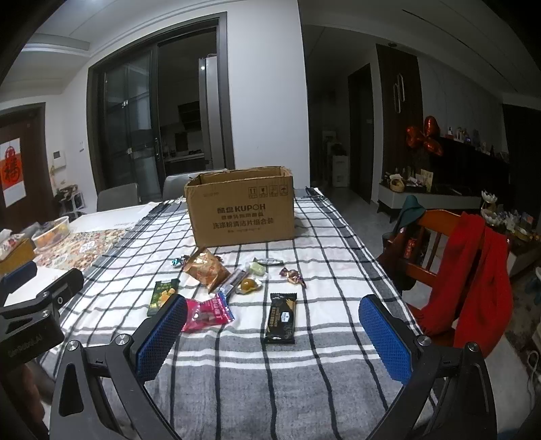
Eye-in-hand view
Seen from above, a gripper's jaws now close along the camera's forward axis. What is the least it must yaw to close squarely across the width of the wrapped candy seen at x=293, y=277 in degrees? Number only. 42
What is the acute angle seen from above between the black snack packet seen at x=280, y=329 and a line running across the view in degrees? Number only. 83
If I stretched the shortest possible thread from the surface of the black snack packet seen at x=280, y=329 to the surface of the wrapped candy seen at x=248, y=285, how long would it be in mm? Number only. 35
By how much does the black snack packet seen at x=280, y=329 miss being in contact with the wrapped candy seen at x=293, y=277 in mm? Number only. 36
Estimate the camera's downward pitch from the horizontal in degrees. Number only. 23
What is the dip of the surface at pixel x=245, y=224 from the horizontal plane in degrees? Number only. 88
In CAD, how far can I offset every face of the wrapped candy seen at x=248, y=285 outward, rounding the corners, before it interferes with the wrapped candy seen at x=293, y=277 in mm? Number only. 39
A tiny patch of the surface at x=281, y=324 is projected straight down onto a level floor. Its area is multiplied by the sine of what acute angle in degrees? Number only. 89
